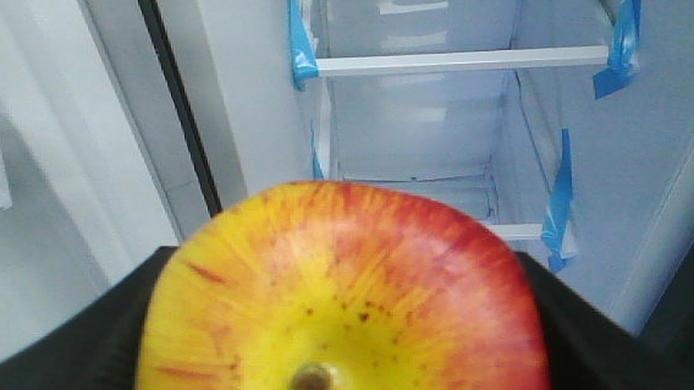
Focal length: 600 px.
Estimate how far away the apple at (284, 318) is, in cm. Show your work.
Real span ≈ 5.7 cm
Edges: (147, 318), (538, 318)
Apparent span = 538 - 147 = 391 px
Depth = focal length × real span / apparent span = 600 × 5.7 / 391 = 8.7 cm
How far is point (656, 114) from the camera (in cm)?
43.7
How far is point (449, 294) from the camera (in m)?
0.085
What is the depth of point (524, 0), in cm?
79.8
